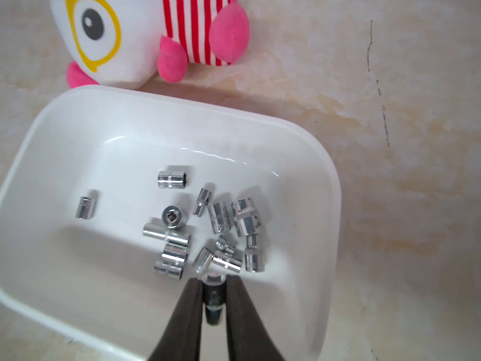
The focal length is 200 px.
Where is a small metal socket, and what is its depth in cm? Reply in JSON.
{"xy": [170, 179], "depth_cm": 20.5}
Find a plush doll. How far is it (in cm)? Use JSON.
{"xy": [124, 38], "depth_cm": 19.1}
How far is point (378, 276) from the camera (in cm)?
17.3
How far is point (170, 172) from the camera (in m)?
0.20
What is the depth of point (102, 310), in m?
0.15
